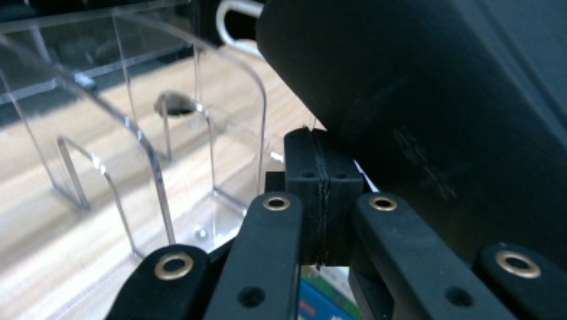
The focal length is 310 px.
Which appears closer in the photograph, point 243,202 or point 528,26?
point 528,26

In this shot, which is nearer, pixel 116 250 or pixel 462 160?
pixel 462 160

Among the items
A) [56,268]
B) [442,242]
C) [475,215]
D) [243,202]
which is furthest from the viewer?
[243,202]

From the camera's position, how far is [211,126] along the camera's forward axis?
34.8 centimetres

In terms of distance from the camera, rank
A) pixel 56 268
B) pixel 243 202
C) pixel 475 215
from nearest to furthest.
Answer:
pixel 475 215 → pixel 56 268 → pixel 243 202

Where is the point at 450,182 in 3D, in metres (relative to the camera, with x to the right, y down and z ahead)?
(0.046, 0.006, 0.084)

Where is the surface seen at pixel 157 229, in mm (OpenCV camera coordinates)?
(-94, 53, 236)

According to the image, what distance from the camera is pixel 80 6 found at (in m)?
1.613

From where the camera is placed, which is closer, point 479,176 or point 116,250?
point 479,176

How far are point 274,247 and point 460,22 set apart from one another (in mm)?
62

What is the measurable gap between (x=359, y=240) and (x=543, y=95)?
53 mm

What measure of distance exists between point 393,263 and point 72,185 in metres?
0.278

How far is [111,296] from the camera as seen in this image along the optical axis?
19.5 centimetres

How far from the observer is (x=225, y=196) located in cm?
27.0

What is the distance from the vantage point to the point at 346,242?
0.298 feet

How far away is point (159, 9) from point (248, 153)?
0.484 feet

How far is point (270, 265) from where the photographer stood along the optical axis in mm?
58

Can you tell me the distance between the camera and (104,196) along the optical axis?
0.254m

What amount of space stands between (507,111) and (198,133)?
30.2cm

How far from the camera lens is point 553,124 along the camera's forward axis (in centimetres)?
6.7

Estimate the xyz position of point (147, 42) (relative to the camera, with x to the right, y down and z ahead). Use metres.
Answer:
(-0.111, -0.097, 0.260)

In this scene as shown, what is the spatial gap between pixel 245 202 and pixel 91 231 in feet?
0.380

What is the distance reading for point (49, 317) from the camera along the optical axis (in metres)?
0.182
